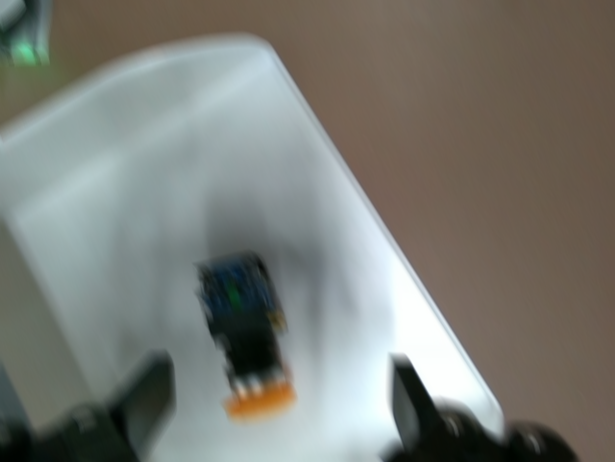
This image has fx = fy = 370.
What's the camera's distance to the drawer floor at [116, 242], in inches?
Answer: Estimated at 9.4in.
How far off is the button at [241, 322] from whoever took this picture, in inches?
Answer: Roughly 7.8in.
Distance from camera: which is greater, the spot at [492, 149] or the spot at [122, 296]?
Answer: The spot at [492, 149] is deeper.
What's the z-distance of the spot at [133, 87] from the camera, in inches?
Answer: About 7.8in.
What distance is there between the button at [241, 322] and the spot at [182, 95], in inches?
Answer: 5.6in
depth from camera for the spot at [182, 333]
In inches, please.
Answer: I'd say 9.1in.
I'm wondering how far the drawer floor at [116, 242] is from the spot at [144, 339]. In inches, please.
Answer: About 2.6in apart.
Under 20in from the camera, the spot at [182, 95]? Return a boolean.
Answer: True
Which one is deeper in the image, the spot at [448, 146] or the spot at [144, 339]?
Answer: The spot at [448, 146] is farther.
